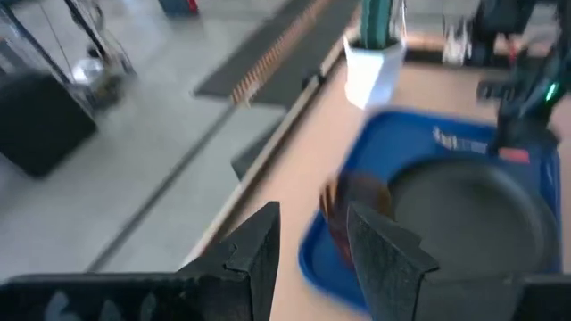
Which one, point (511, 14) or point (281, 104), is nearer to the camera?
point (511, 14)

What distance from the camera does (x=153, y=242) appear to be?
171.0cm

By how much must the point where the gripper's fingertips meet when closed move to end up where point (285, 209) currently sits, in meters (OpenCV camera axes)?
(-0.015, 0.077, 0.483)

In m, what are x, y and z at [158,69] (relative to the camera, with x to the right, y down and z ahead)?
(-1.338, -0.971, 2.965)

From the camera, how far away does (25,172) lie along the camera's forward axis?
2161 millimetres

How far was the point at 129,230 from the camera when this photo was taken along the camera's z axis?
180.1cm

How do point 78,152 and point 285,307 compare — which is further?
point 78,152

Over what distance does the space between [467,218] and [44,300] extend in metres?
0.563

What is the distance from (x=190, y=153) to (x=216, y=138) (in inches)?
8.49

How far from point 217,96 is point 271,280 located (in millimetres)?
2517

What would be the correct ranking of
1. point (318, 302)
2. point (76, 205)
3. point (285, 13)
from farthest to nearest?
point (285, 13)
point (76, 205)
point (318, 302)

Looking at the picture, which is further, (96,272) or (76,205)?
(76,205)

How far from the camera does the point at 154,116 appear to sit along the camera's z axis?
246.7 cm

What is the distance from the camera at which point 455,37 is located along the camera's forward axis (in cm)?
80.9

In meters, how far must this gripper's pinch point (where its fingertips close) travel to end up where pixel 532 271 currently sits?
0.470

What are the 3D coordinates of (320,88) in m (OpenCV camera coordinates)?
(0.091, -0.209, 0.811)

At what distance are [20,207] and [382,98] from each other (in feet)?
8.804

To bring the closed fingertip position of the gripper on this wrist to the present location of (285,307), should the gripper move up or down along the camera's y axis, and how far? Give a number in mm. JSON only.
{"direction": "down", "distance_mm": 221}

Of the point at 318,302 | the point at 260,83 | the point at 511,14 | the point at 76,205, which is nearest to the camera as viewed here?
the point at 318,302

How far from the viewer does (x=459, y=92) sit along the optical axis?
2.291 ft

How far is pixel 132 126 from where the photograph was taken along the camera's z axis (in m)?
2.443

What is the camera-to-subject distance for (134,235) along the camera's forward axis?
177.1cm

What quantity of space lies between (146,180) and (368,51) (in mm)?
1847

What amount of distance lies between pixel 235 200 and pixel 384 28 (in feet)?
1.598

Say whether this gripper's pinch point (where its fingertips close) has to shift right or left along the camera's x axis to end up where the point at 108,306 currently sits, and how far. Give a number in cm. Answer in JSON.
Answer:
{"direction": "left", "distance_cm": 3.3}

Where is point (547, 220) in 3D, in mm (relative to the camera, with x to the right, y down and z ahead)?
(412, 91, 454)

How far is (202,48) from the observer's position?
3.035m
